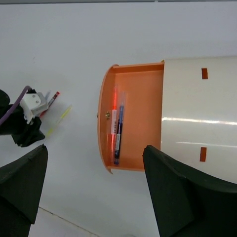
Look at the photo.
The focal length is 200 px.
Quick check: the cream drum seen at <213, 119> or the orange-red pen seen at <113, 119>, which is closer to the claw?
The cream drum.
do i go right to grab the dark blue pen seen at <119, 128>? Answer yes or no.
Yes.
How far ahead, along the approach direction, is the dark blue pen seen at <119, 128> from the gripper fingers?
15.0 centimetres.
